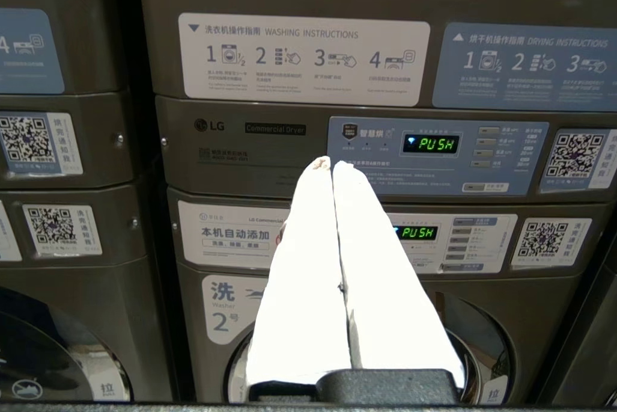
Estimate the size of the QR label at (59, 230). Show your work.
True span ≈ 9.6 cm
Opposite edges: (30, 230), (97, 230)
Apparent span = 97 - 30 = 67 px
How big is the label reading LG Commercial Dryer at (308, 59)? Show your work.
True span ≈ 28.5 cm
Opposite edges: (181, 55), (424, 64)
Apparent span = √((424 - 181)² + (64 - 55)²) = 243 px
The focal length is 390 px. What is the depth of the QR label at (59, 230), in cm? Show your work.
Distance from the camera = focal length × true span / apparent span = 390 × 9.6 / 67 = 55.9 cm
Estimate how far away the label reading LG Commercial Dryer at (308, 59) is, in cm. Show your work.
Distance from the camera = focal length × true span / apparent span = 390 × 28.5 / 243 = 45.7 cm
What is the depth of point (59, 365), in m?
0.719
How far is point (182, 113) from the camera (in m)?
0.495
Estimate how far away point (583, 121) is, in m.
0.499
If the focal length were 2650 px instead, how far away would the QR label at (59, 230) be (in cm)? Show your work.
Distance from the camera = focal length × true span / apparent span = 2650 × 9.6 / 67 = 379.7 cm
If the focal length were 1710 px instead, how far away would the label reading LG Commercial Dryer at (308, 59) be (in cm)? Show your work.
Distance from the camera = focal length × true span / apparent span = 1710 × 28.5 / 243 = 200.6 cm
